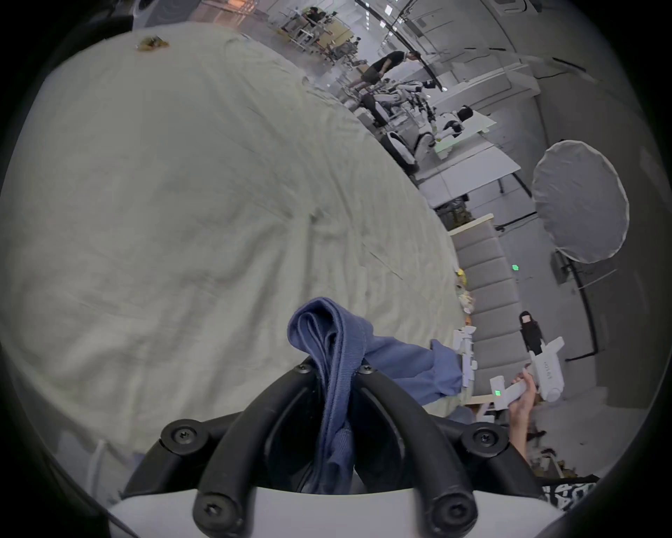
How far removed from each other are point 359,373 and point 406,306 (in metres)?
0.397

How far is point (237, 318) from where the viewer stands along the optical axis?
0.571ft

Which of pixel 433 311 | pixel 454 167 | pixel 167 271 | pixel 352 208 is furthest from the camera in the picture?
pixel 454 167

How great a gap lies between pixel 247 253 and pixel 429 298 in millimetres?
559

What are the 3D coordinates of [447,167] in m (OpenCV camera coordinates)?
(2.009, -1.847, 2.941)

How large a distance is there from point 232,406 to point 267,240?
0.603ft

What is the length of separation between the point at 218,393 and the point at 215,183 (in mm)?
225

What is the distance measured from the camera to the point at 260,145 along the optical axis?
26.7 centimetres

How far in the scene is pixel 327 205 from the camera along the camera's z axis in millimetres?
342

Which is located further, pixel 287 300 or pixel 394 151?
pixel 394 151

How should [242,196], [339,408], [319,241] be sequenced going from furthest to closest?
[319,241]
[242,196]
[339,408]

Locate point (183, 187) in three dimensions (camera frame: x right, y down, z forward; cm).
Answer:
(-16.7, -9.1, 16.4)

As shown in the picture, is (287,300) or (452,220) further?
(452,220)

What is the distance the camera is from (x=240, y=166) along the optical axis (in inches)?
8.99

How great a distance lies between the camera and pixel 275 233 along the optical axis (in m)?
0.241

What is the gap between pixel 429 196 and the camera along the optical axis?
9.636 ft

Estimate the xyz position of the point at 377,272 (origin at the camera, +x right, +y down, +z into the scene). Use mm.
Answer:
(83, 5, 395)

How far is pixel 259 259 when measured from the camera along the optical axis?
213 millimetres

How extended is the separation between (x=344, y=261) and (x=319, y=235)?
60 millimetres

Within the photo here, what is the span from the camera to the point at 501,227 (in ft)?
4.443

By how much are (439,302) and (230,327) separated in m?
0.680

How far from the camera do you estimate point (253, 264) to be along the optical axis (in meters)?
0.205

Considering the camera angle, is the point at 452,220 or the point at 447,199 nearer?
the point at 447,199
